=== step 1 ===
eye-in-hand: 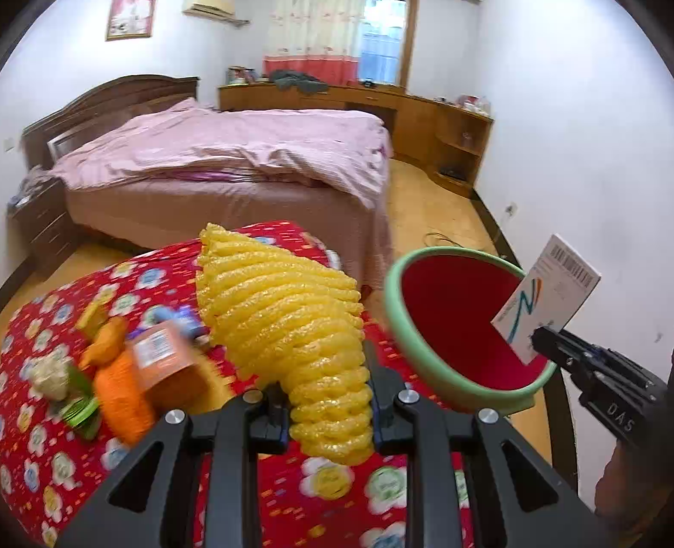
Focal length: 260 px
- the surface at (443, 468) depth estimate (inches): 1.8
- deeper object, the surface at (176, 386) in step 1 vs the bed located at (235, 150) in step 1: bed located at (235, 150) in step 1
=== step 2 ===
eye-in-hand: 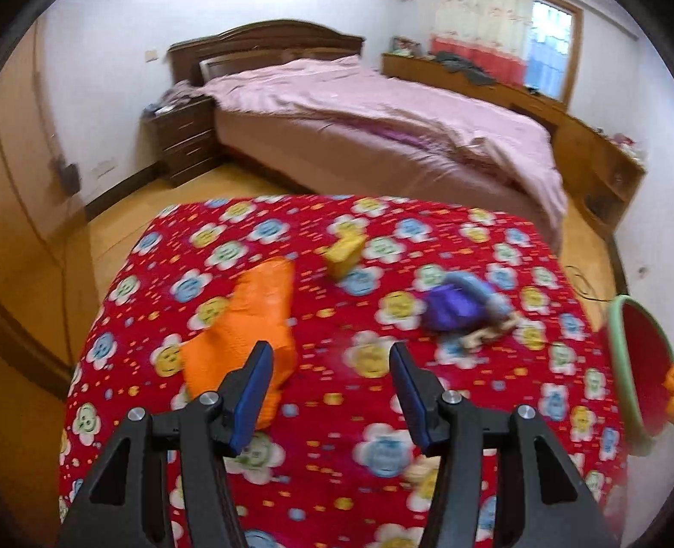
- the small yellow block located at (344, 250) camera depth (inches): 8.9
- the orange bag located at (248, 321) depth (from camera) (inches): 6.6
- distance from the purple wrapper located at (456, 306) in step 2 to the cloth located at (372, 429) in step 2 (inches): 4.4
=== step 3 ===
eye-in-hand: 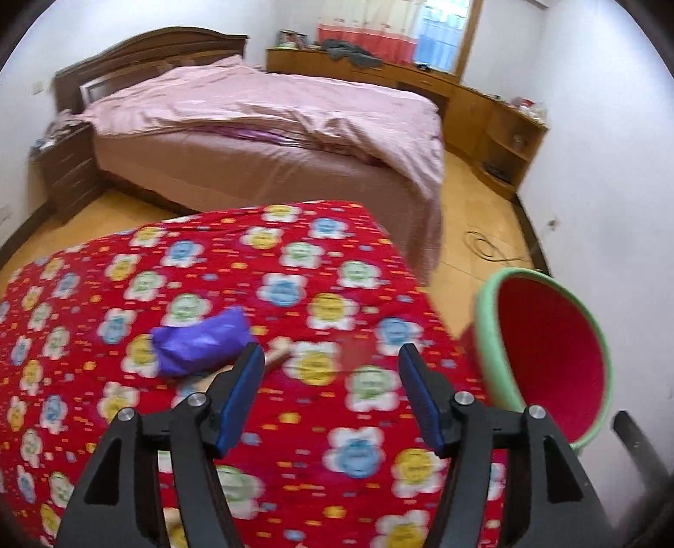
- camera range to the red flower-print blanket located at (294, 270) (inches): 9.8
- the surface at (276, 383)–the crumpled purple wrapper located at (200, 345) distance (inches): 2.4
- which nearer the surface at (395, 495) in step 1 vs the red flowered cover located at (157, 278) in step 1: surface at (395, 495) in step 1
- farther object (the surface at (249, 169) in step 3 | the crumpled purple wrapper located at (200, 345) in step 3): surface at (249, 169) in step 3
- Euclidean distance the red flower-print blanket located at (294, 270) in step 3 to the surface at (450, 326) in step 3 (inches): 34.4
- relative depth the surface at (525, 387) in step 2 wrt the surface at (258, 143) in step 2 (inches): -42.2
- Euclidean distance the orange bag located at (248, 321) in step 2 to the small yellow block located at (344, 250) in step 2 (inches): 4.0
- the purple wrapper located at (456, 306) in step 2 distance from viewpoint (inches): 7.6
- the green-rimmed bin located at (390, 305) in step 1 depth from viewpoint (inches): 10.5
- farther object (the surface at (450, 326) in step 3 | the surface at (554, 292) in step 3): surface at (450, 326) in step 3
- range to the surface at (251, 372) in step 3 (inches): 3.7
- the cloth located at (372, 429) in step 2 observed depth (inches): 6.0
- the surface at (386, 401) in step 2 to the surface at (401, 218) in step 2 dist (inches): 8.4
